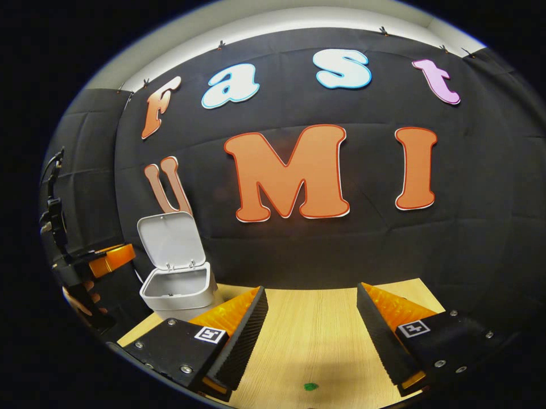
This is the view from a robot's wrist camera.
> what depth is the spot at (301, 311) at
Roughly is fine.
54 cm
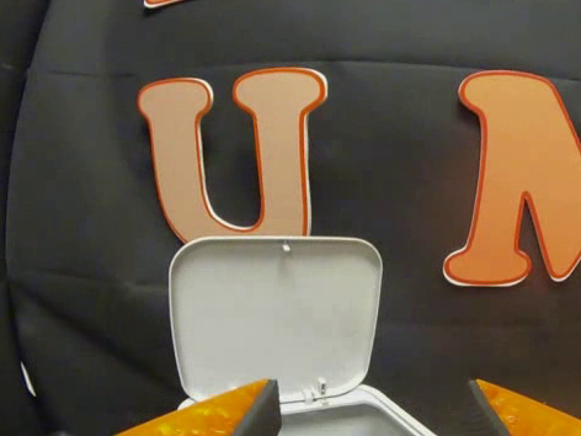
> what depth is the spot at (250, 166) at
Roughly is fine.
59 cm
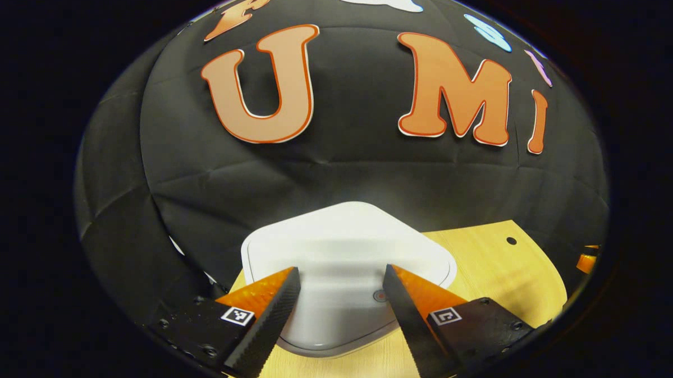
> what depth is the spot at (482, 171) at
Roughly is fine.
43 cm
